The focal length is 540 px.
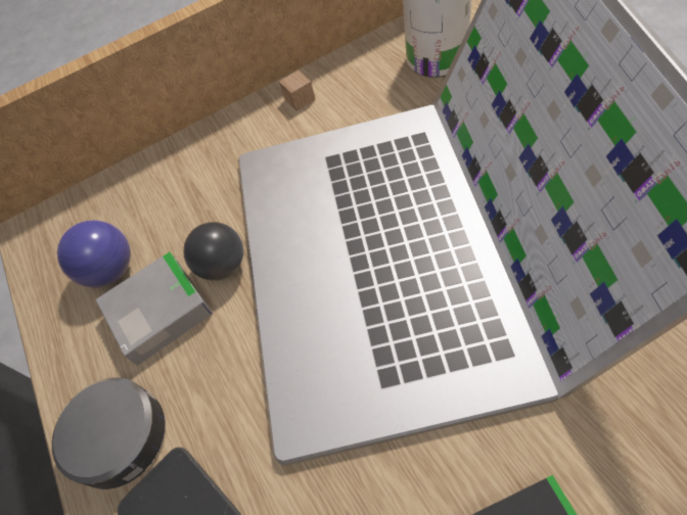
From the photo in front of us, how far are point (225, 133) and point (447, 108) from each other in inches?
10.32

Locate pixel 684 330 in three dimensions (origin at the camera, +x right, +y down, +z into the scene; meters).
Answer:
(0.276, 0.059, 0.436)

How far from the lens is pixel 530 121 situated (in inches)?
17.27

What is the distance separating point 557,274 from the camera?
0.411m

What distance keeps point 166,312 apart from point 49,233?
21.4 centimetres

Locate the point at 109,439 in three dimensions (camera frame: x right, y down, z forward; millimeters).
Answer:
(-185, 145, 422)

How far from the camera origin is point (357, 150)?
577 millimetres

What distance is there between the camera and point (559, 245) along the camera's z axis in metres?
0.408

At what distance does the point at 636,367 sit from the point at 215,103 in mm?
529

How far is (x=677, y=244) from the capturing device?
31.5cm

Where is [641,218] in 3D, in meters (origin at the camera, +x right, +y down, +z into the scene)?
(0.187, -0.025, 0.338)

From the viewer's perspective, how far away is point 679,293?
12.36 inches

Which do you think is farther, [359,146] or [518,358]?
[359,146]

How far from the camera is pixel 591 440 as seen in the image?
403 mm

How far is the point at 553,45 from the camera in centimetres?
41.1

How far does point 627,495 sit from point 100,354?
0.455 m

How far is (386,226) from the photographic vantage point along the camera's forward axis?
51.8 cm

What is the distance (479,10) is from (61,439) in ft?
1.726

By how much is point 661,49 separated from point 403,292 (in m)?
0.259
